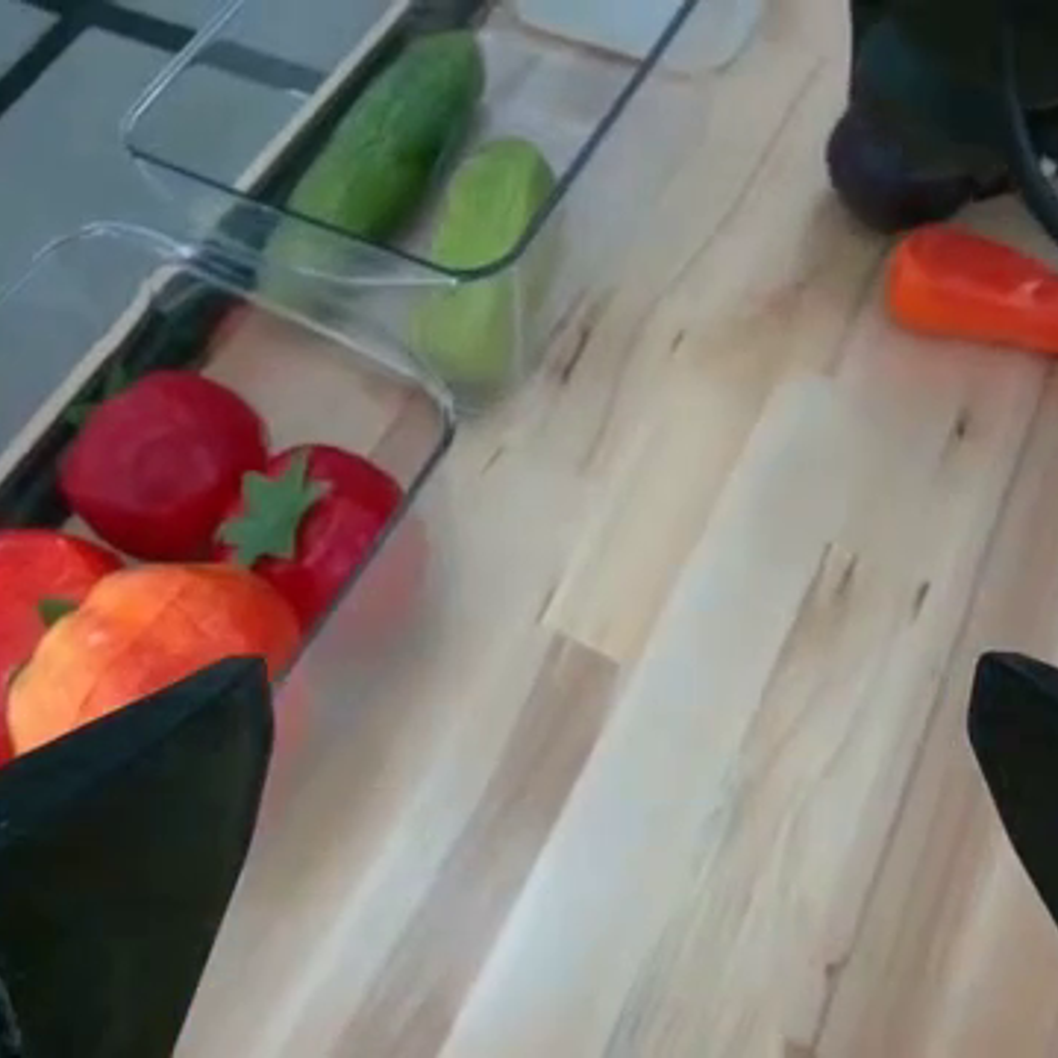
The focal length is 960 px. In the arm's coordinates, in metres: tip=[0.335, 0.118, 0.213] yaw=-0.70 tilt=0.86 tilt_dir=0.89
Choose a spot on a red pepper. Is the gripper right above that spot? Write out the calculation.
Red pepper: at (968, 292)
Where the gripper would land: (593, 940)
Gap right in the image ~ 0.151 m
Gap up in the image ~ 0.226 m
Image right, in the arm's axes = (cos(yaw), sin(yaw)) = (cos(-0.70), sin(-0.70)) = (0.765, -0.644)
Image up, in the arm's axes = (-sin(yaw), cos(yaw)) = (0.644, 0.765)
Move = gap right * image right + gap up * image up = 0.151 * (0.765, -0.644) + 0.226 * (0.644, 0.765) = (0.261, 0.076) m
Target = tip + move = (0.335, 0.118) + (0.261, 0.076) = (0.596, 0.194) m
Length of the move = sqrt(0.261**2 + 0.076**2) = 0.272 m
Lined up (within 0.02 m)? 0.272 >= 0.02, so no
